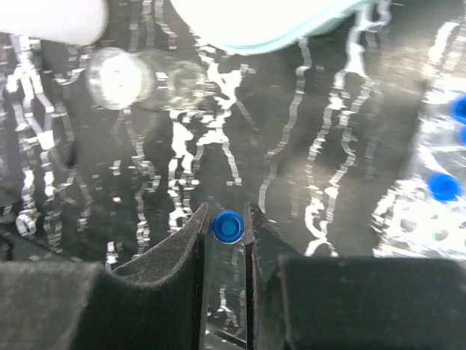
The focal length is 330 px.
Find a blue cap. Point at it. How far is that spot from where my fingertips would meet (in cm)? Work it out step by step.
Where the fingertips would meet: pixel (228, 211), depth ≈ 14.9 cm
Blue cap: pixel (228, 225), depth ≈ 12.9 cm
Forward = object depth − fingertip depth = 12.9 − 14.9 = -2.0 cm
Right of the fingertips ≈ 0.1 cm
Down from the fingertips ≈ 0.4 cm
Distance = √(forward² + right² + down²) = √((-2.0)² + 0.1² + 0.4²) = 2.0 cm
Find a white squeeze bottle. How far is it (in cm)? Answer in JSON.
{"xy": [59, 14], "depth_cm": 25.8}
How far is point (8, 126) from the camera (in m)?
0.377
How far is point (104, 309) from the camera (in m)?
0.037
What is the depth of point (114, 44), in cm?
30.3
